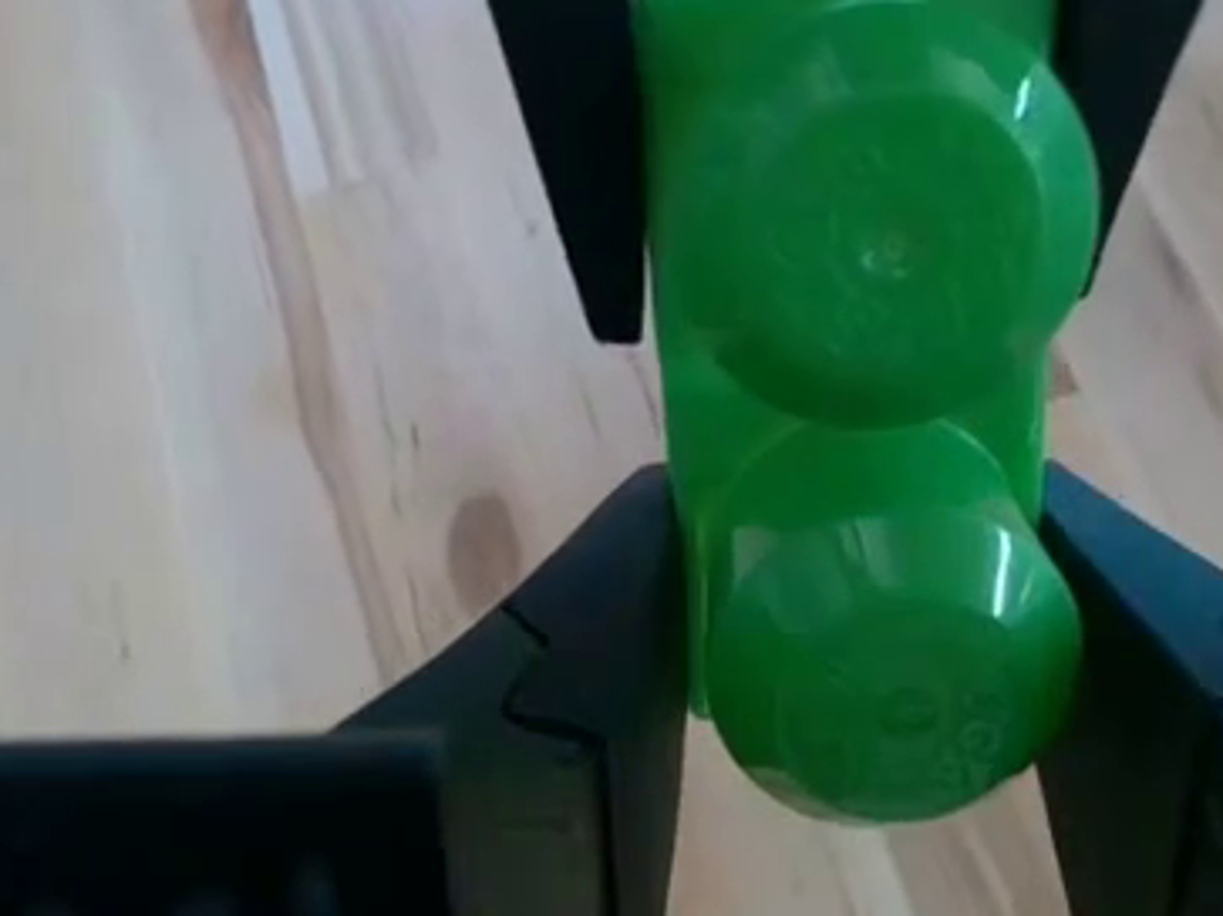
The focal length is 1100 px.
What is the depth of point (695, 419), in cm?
8.7
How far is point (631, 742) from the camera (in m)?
0.078
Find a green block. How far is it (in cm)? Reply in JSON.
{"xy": [867, 159], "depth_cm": 7.2}
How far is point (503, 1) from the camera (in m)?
0.088
